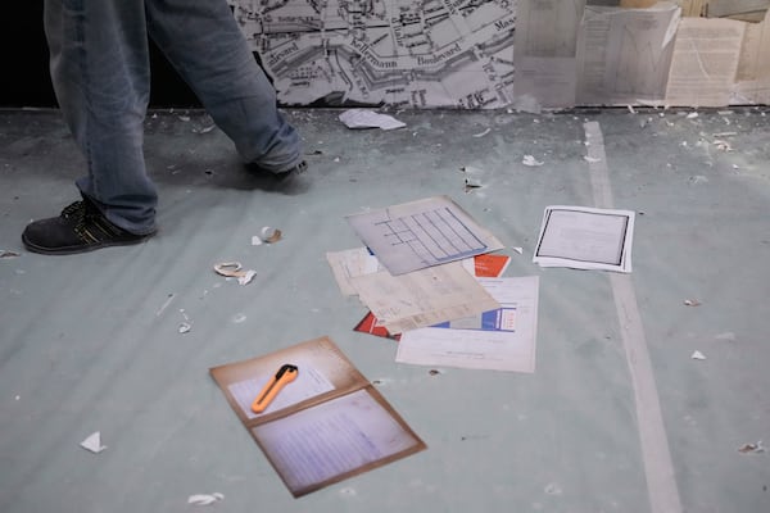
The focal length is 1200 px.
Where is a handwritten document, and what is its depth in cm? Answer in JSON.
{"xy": [317, 417], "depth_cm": 223.9}
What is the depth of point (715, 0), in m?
3.179
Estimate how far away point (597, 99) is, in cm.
336.6
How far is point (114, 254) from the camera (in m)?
2.702
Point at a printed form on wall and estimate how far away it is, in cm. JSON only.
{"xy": [705, 62], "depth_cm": 327.8}
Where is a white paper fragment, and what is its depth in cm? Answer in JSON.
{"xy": [368, 119], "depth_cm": 335.5}
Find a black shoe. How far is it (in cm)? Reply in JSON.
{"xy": [76, 232], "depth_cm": 271.3}
